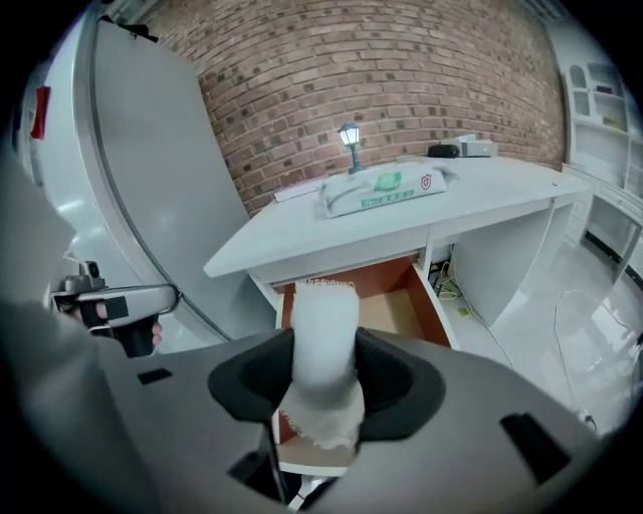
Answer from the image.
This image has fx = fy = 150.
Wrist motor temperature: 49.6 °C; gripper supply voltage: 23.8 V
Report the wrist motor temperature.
49.6 °C
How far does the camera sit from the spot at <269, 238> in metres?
0.202
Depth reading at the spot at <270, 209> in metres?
0.368
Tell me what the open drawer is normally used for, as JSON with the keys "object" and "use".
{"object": "drawer", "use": "storing items"}
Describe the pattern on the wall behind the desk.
The wall has a brick pattern in reddish-brown tones with pale mortar lines.
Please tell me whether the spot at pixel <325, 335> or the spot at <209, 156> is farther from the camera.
spot at <209, 156>
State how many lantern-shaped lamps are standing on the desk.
There is one lantern-shaped lamp on the desk.
